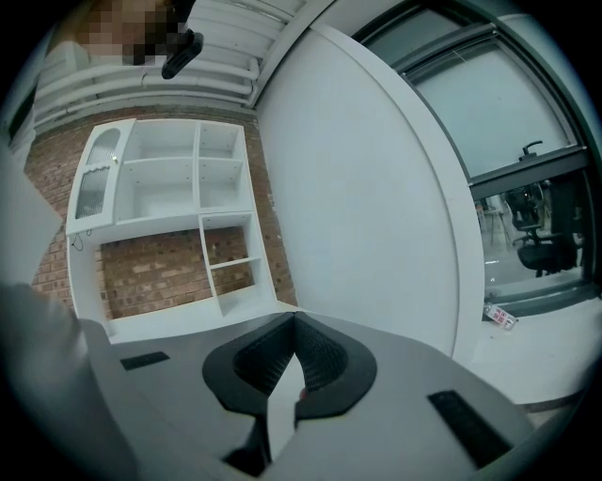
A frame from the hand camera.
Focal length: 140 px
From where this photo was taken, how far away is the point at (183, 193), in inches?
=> 27.3
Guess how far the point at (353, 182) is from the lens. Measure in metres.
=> 0.595
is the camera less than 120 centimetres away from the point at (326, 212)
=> yes
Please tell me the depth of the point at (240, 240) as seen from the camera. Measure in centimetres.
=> 93.0
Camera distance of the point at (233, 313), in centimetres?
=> 58.8
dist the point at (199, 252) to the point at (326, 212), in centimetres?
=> 78.9
